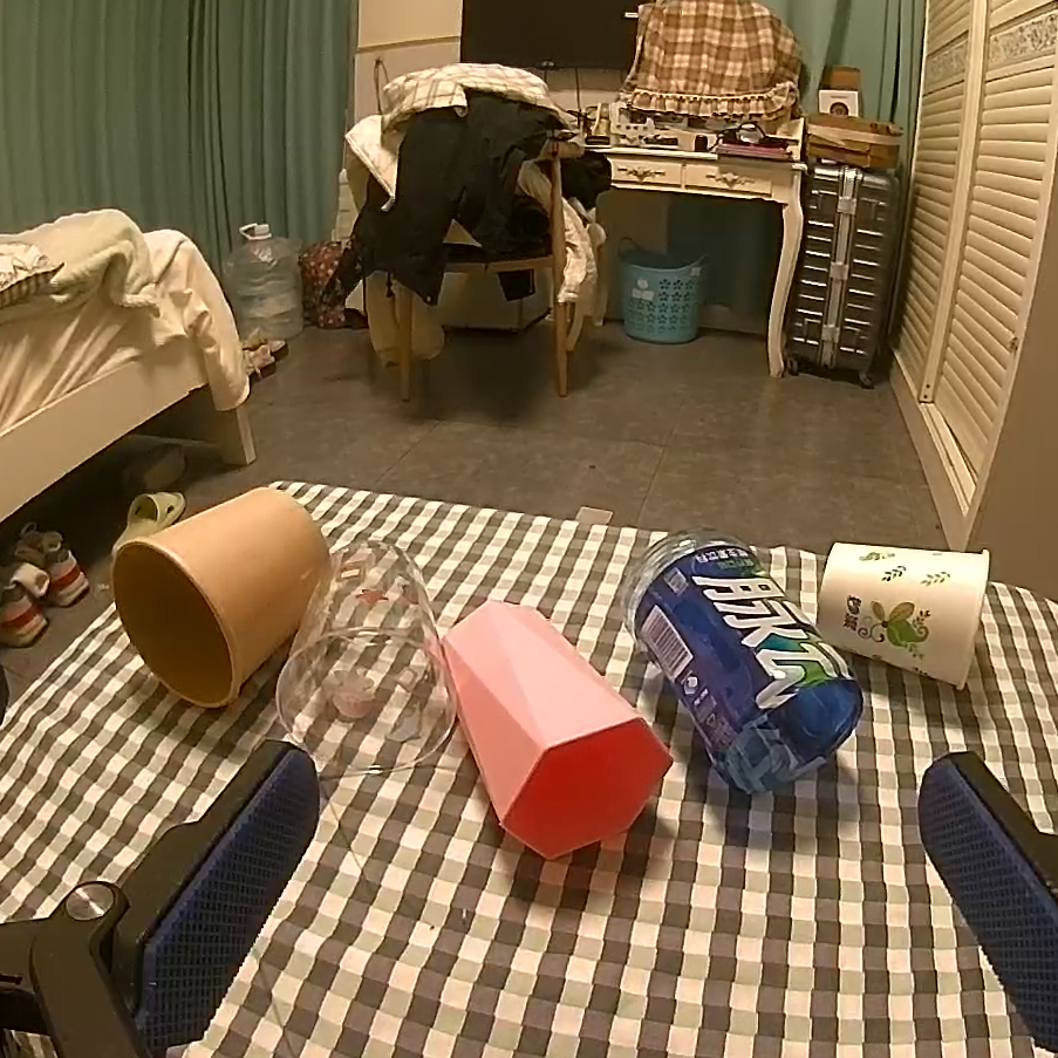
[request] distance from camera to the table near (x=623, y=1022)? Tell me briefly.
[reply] Around 0.20 m.
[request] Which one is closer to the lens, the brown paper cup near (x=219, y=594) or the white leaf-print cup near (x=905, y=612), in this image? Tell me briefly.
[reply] The brown paper cup is closer.
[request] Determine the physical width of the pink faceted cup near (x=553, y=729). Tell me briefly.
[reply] 0.06 m or so.
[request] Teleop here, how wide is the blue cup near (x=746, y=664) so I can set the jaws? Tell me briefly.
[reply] Looks like 0.06 m.
